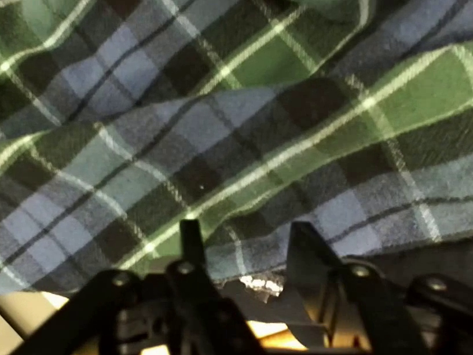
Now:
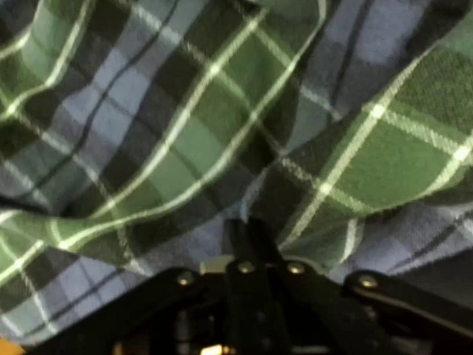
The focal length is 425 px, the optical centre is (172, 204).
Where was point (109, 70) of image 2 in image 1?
[116, 47]
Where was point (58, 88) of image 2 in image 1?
[57, 52]
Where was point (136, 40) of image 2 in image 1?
[150, 21]
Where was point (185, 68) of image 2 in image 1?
[197, 63]
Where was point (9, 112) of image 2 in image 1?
[2, 69]
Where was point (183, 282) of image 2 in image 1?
on the gripper
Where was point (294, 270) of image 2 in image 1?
on the gripper
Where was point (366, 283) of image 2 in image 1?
on the gripper
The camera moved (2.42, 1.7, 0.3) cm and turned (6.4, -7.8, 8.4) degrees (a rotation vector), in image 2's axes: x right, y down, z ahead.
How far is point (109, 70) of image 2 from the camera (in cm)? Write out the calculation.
In image 1: (116, 47)
Lens distortion: small
Without the rotation = (116, 47) rotated by (-6.4, 7.8, -8.4) degrees = (157, 106)
Disparity in x = 157 - 109 = 48 px
Pixels from centre = 157 - 172 = -15 px
Depth = (focal length * move right - pixels from centre * move ahead) / disparity = (425 * 2.42 - (-15) * 0.3) / 48 = (1028.5 - (-4.5)) / 48 = 1033 / 48 = 21.5 cm
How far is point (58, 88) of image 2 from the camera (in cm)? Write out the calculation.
In image 1: (57, 52)
Lens distortion: small
Without the rotation = (57, 52) rotated by (-6.4, 7.8, -8.4) degrees = (103, 120)
Disparity in x = 103 - 58 = 45 px
Pixels from centre = 103 - 172 = -69 px
Depth = (focal length * move right - pixels from centre * move ahead) / disparity = (425 * 2.42 - (-69) * 0.3) / 45 = (1028.5 - (-20.7)) / 45 = 1049.2 / 45 = 23.3 cm
